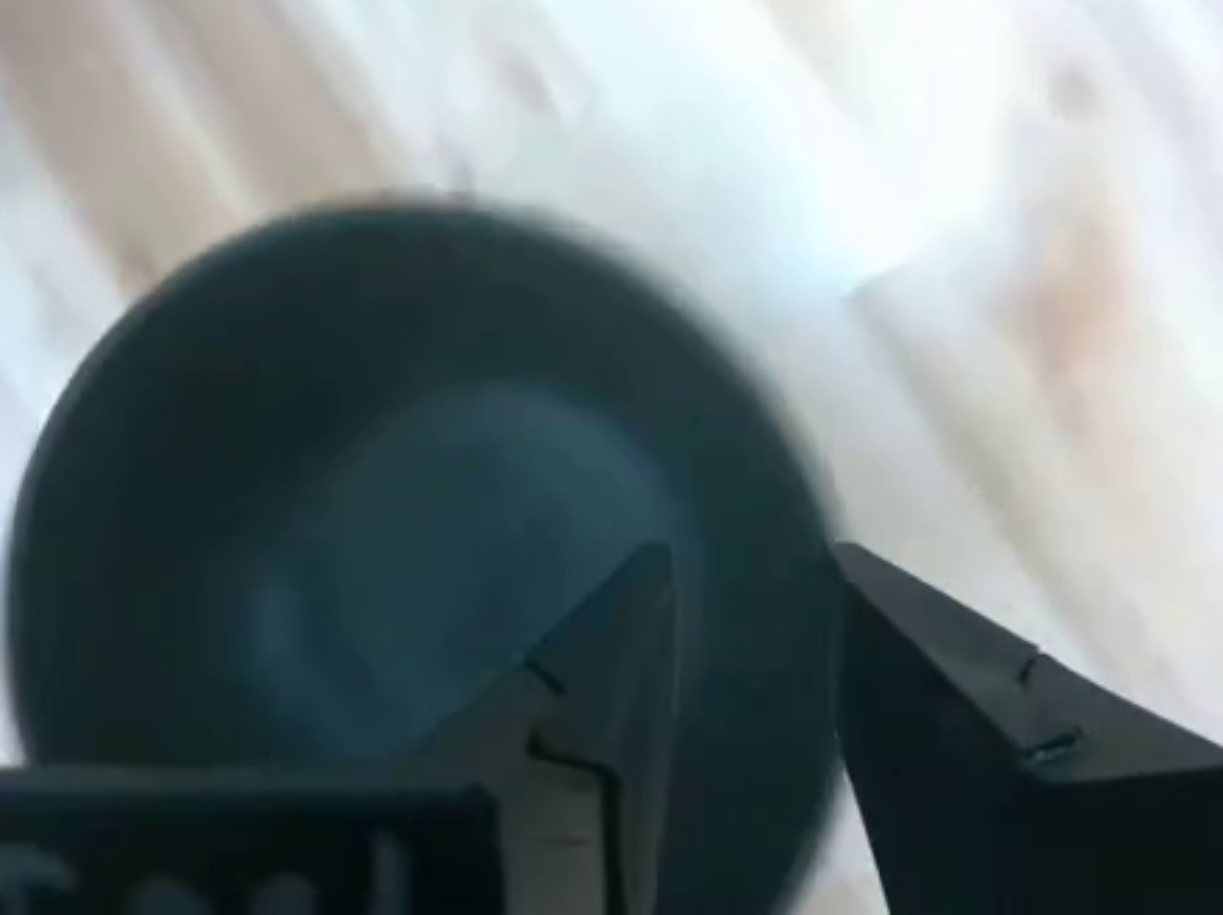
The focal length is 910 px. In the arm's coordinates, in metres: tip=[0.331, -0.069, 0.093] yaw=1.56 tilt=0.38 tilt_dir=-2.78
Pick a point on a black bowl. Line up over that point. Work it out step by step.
Black bowl: pixel (400, 414)
Spot straight below the gripper: (768, 499)
Offset right in the image ≈ -0.082 m
Offset up in the image ≈ 0.019 m
Image right, in the arm's axes = (cos(yaw), sin(yaw)) = (cos(1.56), sin(1.56)) = (0.011, 1.000)
Image up, in the arm's axes = (-sin(yaw), cos(yaw)) = (-1.000, 0.011)
Move = offset right * image right + offset up * image up = -0.082 * (0.011, 1.000) + 0.019 * (-1.000, 0.011) = (-0.020, -0.082) m
Goal = tip + move = (0.331, -0.069) + (-0.020, -0.082) = (0.311, -0.151) m
Length of the move = sqrt((-0.020)^2 + (-0.082)^2) = 0.084 m
Lined up before the move (within 0.02 m)? 0.084 >= 0.02, so no
